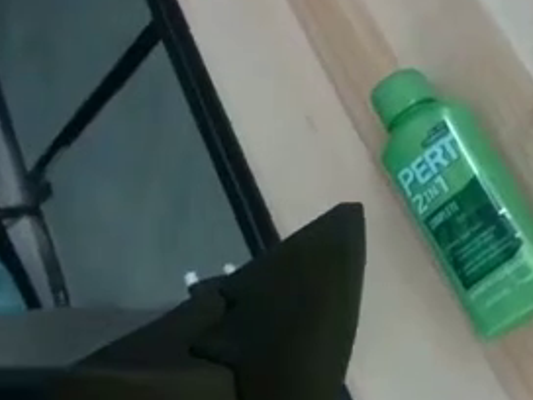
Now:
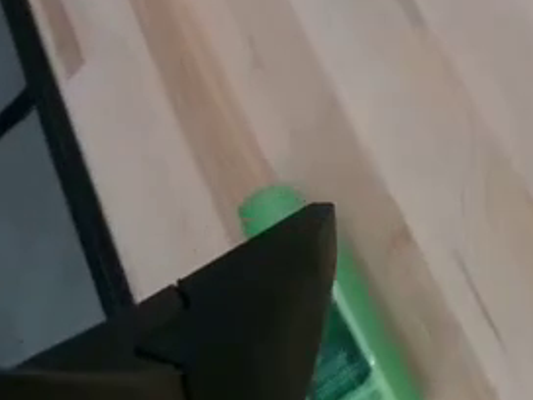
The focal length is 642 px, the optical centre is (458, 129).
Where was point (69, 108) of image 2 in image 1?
[190, 22]
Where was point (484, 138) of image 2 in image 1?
out of view
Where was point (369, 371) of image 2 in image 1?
[518, 244]
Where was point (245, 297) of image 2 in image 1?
on the gripper
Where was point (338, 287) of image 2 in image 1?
[480, 160]
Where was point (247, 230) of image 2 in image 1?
[382, 113]
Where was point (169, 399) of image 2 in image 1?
on the gripper
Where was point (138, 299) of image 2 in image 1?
[268, 199]
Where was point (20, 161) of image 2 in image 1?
[121, 127]
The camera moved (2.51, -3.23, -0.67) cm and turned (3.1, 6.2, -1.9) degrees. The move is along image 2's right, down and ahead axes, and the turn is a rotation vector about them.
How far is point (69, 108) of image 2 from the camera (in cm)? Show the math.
In image 1: (190, 22)
Lens distortion: small
Without the rotation = (190, 22) rotated by (-3.1, -6.2, 1.9) degrees = (110, 42)
Parallax in y = 42 - 108 = -66 px
Pixels from centre = 42 - 129 = -87 px
Depth = (focal length * move down - pixels from centre * move ahead) / parallax = (642 * (-3.23) - (-87) * (-0.67)) / (-66) = (-2073.66 - 58.29) / (-66) = -2131.95 / (-66) = 32.3 cm
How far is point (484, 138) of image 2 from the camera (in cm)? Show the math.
In image 1: out of view, so can't triangulate
Depth by eye ≈ 22.7 cm
